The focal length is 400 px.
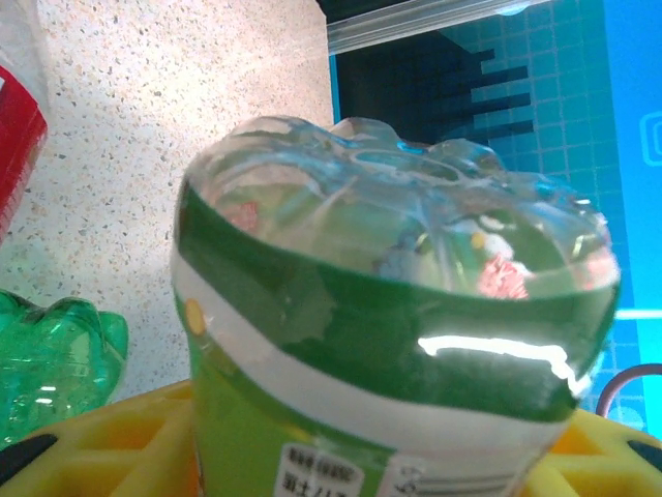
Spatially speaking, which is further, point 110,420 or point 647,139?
point 647,139

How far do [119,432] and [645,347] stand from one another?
69.5cm

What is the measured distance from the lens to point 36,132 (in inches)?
5.00

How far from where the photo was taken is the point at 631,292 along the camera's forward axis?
0.565m

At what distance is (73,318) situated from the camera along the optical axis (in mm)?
143

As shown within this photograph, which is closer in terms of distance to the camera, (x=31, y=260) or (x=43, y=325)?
(x=43, y=325)

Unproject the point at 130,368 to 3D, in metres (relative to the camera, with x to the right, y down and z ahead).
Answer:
(-0.116, 0.069, 0.231)

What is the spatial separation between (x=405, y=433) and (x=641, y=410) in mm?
703

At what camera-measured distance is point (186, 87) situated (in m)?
0.301

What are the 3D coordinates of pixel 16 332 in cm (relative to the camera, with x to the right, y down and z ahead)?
(-10.6, 2.8, 13.4)

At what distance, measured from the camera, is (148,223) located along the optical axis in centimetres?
25.3

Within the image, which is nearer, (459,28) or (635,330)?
(635,330)

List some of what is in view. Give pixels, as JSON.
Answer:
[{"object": "clear bottle", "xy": [393, 311]}]

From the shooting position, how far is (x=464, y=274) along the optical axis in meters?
0.050

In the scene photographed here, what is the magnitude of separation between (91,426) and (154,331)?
19.8 cm

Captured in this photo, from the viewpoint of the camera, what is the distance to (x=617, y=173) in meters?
0.575

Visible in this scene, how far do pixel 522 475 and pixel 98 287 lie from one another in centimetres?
22.2

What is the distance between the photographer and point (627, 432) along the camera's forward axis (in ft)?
0.212
